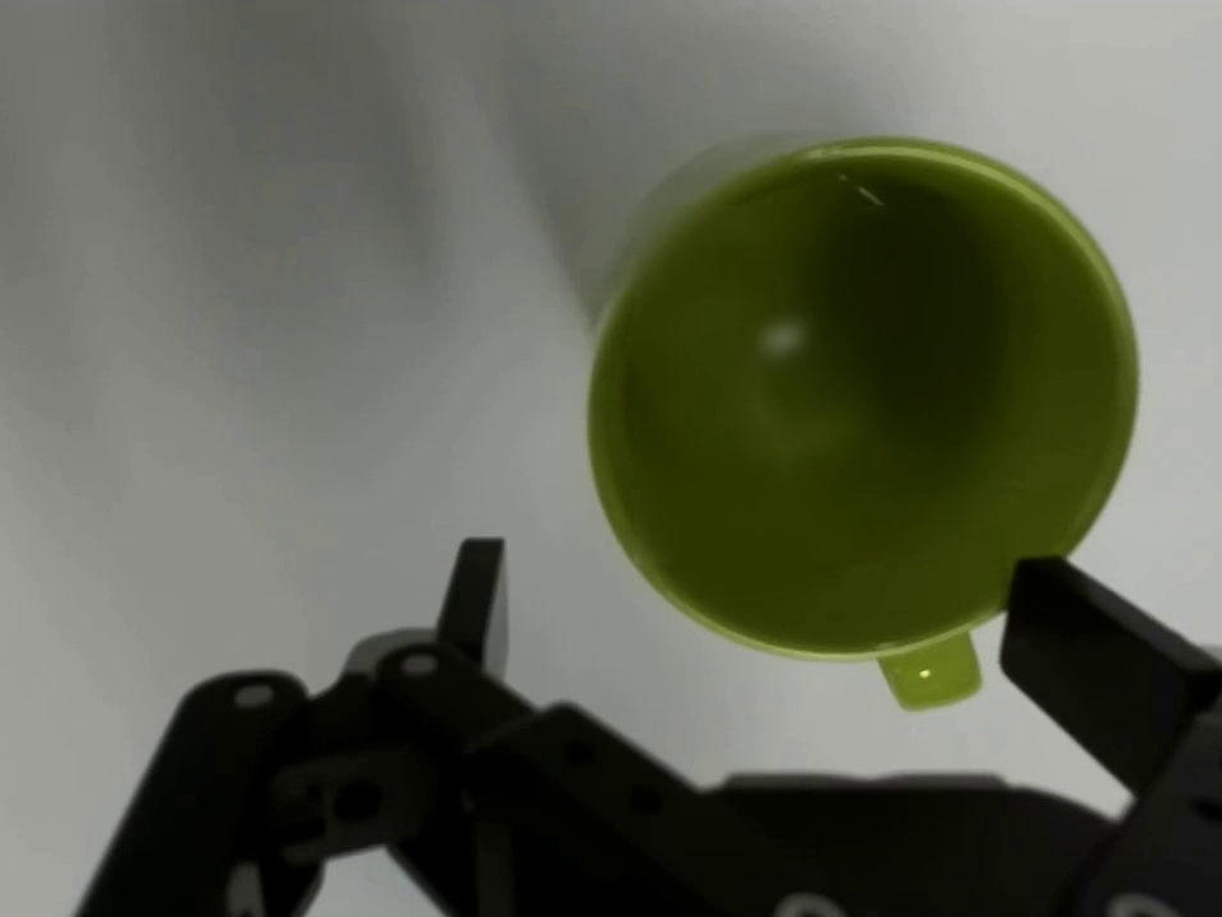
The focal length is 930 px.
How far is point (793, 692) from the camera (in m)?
0.28
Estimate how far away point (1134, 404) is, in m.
0.14
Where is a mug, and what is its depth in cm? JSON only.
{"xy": [849, 406], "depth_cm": 23.9}
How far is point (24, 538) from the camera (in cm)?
26.4
